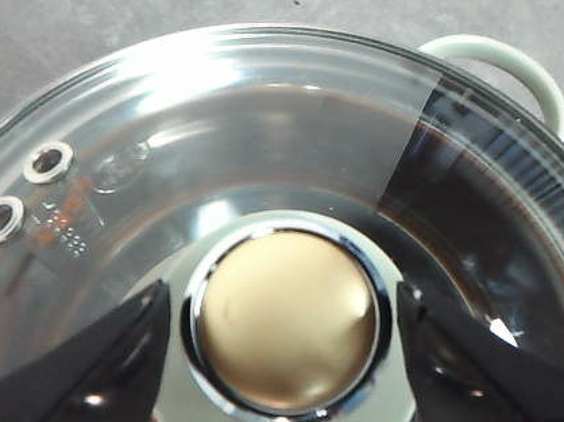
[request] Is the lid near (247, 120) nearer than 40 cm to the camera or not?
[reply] Yep
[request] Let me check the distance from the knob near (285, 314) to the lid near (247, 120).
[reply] 12 cm
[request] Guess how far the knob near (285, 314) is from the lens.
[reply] 14 cm
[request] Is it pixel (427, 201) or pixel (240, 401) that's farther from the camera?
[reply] Pixel (427, 201)
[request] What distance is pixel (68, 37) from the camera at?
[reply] 39 cm
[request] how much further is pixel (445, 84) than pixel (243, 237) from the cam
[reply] 8 cm
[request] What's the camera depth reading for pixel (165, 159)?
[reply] 23 cm
